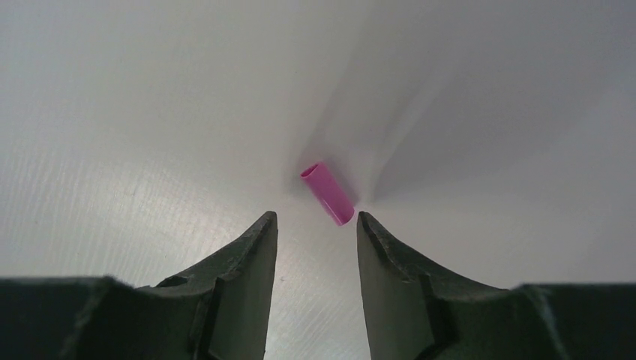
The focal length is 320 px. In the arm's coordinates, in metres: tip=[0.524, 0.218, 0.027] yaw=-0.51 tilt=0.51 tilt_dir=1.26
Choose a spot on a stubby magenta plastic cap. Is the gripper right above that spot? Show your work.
Stubby magenta plastic cap: pixel (316, 176)
Going straight down, the gripper lands at: (319, 207)
Error right in the picture ≈ -0.002 m
Error up in the picture ≈ 0.015 m
Picture right, in the arm's axes = (cos(yaw), sin(yaw)) = (cos(-0.51), sin(-0.51)) = (0.873, -0.488)
Picture up, in the arm's axes = (-sin(yaw), cos(yaw)) = (0.488, 0.873)
Move = error right · picture right + error up · picture up = -0.002 · (0.873, -0.488) + 0.015 · (0.488, 0.873) = (0.006, 0.014) m
New position = tip + move = (0.524, 0.218) + (0.006, 0.014) = (0.530, 0.232) m
Distance to move = √(0.006² + 0.014²) = 0.015 m
Lined up (within 0.02 m)? 0.015 < 0.02, so yes
